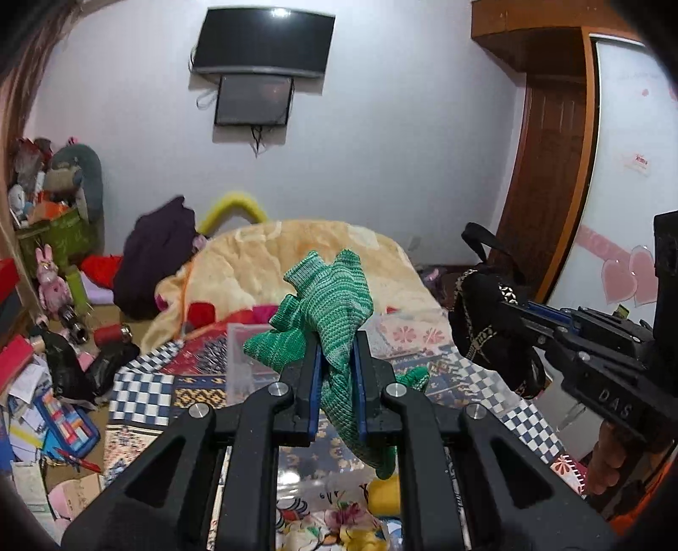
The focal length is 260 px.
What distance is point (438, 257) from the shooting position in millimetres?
2120

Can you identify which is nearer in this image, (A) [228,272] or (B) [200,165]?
(A) [228,272]

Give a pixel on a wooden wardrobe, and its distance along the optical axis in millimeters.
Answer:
(551, 170), 1427 millimeters

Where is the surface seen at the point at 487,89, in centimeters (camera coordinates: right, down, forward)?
(118.7, -148.4, 144.8)

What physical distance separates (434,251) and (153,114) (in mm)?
2239

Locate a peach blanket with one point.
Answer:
[297, 254]

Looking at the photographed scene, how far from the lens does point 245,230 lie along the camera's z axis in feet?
2.621

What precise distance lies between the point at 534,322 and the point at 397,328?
278mm

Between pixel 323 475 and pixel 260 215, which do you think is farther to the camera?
pixel 260 215

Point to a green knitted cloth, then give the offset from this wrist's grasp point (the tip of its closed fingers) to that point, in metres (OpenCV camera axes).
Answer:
(326,305), offset (-0.006, -0.021, -0.015)

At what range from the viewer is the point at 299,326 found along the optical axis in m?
0.123

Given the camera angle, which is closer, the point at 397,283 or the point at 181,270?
the point at 181,270

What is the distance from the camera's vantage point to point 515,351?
131 mm

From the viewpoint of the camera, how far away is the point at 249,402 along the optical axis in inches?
2.80

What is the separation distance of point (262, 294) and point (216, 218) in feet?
3.188

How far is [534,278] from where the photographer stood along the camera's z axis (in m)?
1.687

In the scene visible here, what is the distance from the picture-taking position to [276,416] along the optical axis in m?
0.071

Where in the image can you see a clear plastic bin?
[250, 360]

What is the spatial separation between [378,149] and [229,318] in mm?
1425

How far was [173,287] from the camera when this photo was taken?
57.9cm

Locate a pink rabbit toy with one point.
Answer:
(53, 280)

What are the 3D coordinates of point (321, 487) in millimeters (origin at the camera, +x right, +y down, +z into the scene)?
(-16, 188, 171)
